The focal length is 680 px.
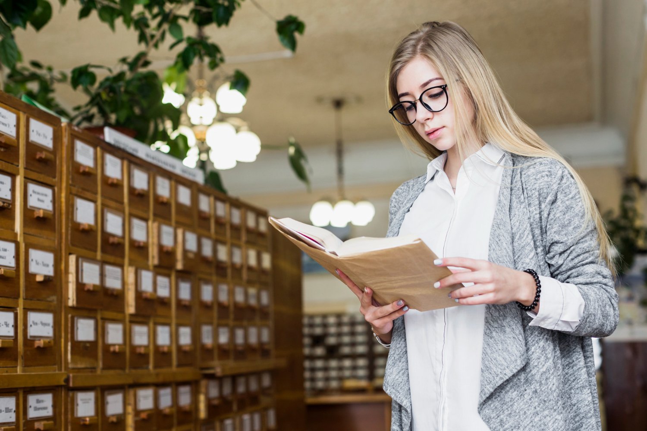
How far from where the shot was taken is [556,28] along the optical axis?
5234 mm

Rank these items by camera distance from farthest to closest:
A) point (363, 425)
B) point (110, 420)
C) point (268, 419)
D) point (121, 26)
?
point (363, 425) → point (121, 26) → point (268, 419) → point (110, 420)

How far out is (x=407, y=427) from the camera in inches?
51.9

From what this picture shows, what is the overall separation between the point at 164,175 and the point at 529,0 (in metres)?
3.23

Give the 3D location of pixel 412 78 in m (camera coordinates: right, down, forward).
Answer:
(0.18, -0.28, 1.40)

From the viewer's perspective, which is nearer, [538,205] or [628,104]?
[538,205]

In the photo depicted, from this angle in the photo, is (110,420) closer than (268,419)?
Yes

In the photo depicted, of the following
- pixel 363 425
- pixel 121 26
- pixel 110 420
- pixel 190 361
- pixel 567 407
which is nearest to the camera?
pixel 567 407

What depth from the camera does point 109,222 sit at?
2322mm

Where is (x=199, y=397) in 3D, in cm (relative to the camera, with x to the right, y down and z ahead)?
(-53, 79, 296)

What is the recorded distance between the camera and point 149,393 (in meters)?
2.53

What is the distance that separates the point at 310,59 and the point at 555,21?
194 centimetres

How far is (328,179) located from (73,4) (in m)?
4.25

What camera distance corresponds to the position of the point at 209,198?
318 centimetres

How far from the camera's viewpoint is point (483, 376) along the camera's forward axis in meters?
1.20

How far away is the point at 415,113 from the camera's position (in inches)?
57.0

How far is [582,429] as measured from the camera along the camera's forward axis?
3.97 feet

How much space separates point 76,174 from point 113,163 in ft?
0.81

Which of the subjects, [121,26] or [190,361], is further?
[121,26]

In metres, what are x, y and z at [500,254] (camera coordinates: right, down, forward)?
(0.32, 0.07, 1.25)

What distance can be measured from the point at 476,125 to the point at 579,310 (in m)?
0.43

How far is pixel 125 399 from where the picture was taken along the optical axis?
239cm

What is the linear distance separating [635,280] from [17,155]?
531cm
